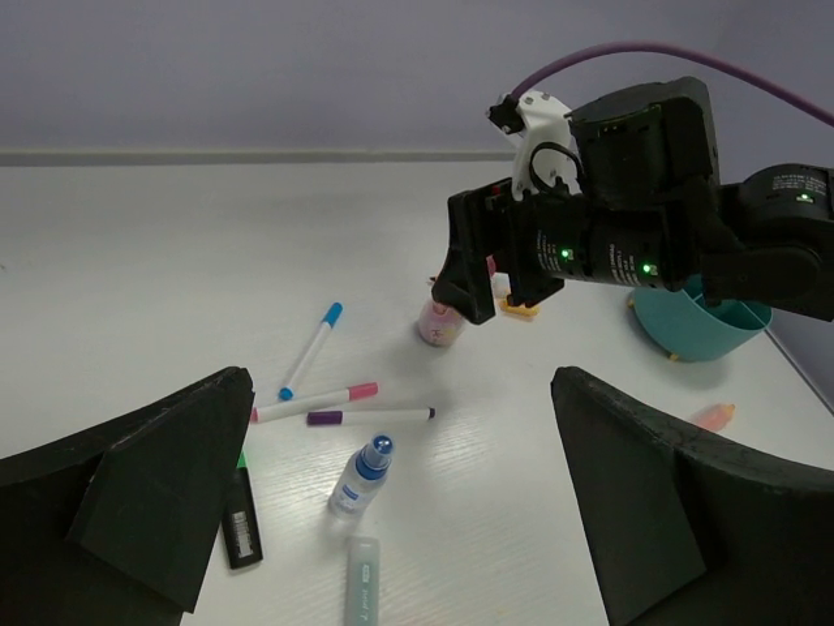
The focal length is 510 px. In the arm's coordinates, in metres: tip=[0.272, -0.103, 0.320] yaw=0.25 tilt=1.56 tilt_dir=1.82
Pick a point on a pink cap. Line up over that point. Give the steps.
Pink cap: at (366, 390)
Spot straight below the gripper: (296, 586)
Error right in the image ≈ 0.040 m
Error up in the image ≈ 0.170 m
Image right, in the arm's axes = (cos(yaw), sin(yaw)) = (cos(0.25), sin(0.25)) = (0.969, 0.247)
Image up, in the arm's axes = (-sin(yaw), cos(yaw)) = (-0.247, 0.969)
Move = error right × image right + error up × image up = 0.040 × (0.969, 0.247) + 0.170 × (-0.247, 0.969) = (-0.003, 0.175) m
Target = tip + move = (0.272, -0.103) + (-0.003, 0.175) = (0.269, 0.072) m
Distance to move = √((-0.003)² + 0.175²) = 0.175 m
Lined up before moving (within 0.02 m)? 0.175 ≥ 0.02, so no
